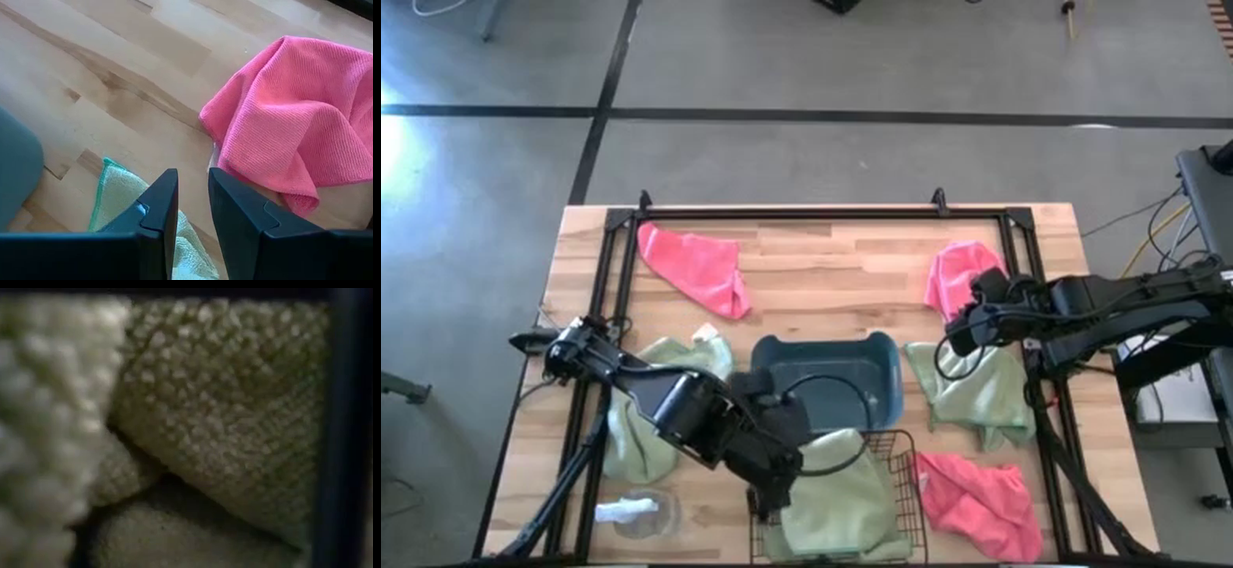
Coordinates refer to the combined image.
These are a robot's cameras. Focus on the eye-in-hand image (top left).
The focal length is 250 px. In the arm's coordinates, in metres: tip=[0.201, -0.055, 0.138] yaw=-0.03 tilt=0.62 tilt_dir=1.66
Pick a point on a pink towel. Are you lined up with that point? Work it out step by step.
Pink towel: pixel (308, 116)
Spot straight below the gripper: (197, 195)
Offset right in the picture ≈ 0.101 m
Offset up in the picture ≈ 0.067 m
Picture right, in the arm's axes = (cos(yaw), sin(yaw)) = (cos(-0.03), sin(-0.03)) = (1.000, -0.030)
Picture up, in the arm's axes = (-sin(yaw), cos(yaw)) = (0.030, 1.000)
Move = offset right * picture right + offset up * picture up = 0.101 * (1.000, -0.030) + 0.067 * (0.030, 1.000) = (0.103, 0.064) m
Target = tip + move = (0.201, -0.055) + (0.103, 0.064) = (0.304, 0.009) m
Distance to move = sqrt(0.103^2 + 0.064^2) = 0.121 m
Lined up (within 0.02 m)? 0.121 >= 0.02, so no
